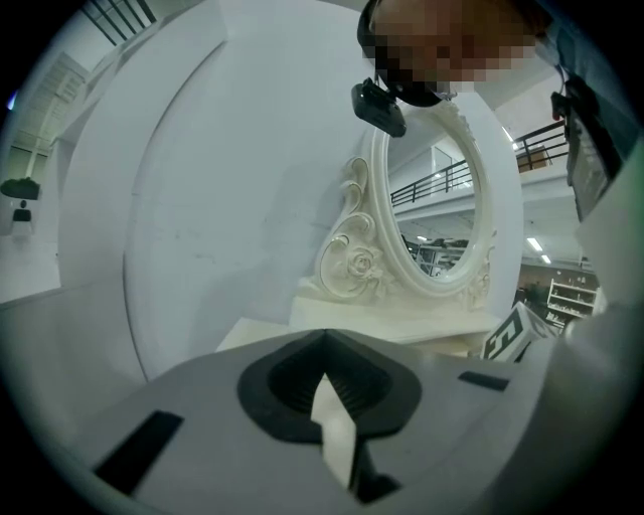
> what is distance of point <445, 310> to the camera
around 36.3 centimetres
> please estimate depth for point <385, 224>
around 30.7 centimetres
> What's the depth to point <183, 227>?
around 33.2 centimetres
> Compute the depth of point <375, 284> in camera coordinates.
around 33.3 centimetres
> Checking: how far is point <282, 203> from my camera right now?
around 34.5 centimetres
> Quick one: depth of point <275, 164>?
around 33.1 centimetres
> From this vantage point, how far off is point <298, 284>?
around 31.9 centimetres
